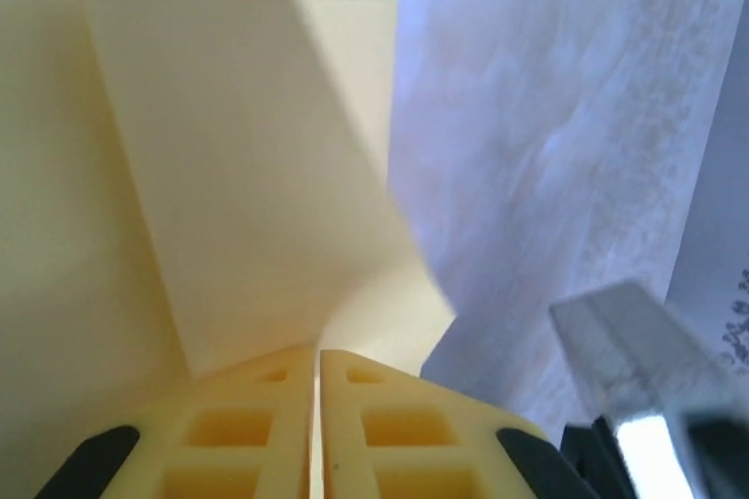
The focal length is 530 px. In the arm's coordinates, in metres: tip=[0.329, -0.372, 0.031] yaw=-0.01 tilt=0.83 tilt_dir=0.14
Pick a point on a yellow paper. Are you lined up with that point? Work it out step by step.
Yellow paper: at (34, 331)
Spot straight below the gripper: (284, 352)
Error right in the image ≈ -0.039 m
Error up in the image ≈ 0.022 m
Image right, in the arm's axes = (cos(yaw), sin(yaw)) = (cos(-0.01), sin(-0.01)) = (1.000, -0.010)
Image up, in the arm's axes = (-sin(yaw), cos(yaw)) = (0.010, 1.000)
Move = error right × image right + error up × image up = -0.039 × (1.000, -0.010) + 0.022 × (0.010, 1.000) = (-0.039, 0.022) m
New position = tip + move = (0.329, -0.372) + (-0.039, 0.022) = (0.290, -0.350) m
Length of the move = √((-0.039)² + 0.022²) = 0.045 m
Lined up (within 0.02 m)? 0.045 ≥ 0.02, so no
